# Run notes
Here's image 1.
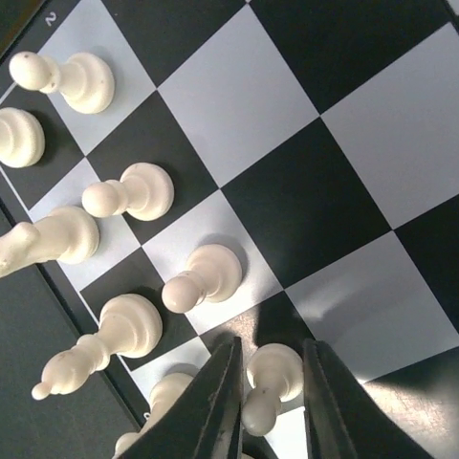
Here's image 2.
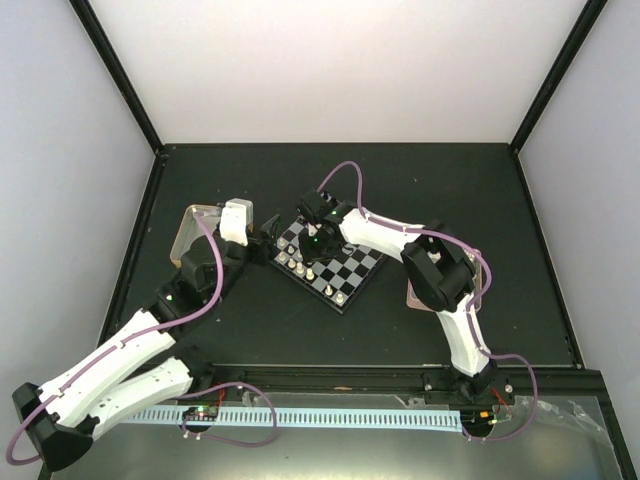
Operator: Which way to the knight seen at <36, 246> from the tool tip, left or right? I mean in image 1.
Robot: Going by the photo, left.
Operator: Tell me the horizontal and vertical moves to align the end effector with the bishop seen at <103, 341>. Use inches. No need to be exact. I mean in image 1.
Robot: You'd go 2 inches to the left and 0 inches up.
